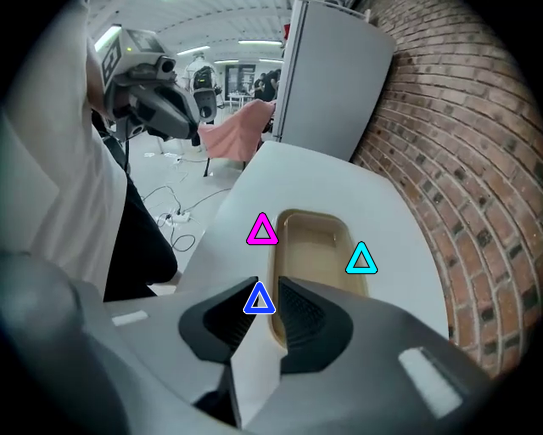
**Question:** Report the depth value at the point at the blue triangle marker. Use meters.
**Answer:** Around 0.149 meters.

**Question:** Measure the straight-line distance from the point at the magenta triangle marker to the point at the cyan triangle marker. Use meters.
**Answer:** 0.193 meters or so.

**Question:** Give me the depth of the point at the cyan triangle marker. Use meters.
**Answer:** It's about 0.204 meters away.

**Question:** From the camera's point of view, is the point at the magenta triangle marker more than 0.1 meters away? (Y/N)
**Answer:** Y.

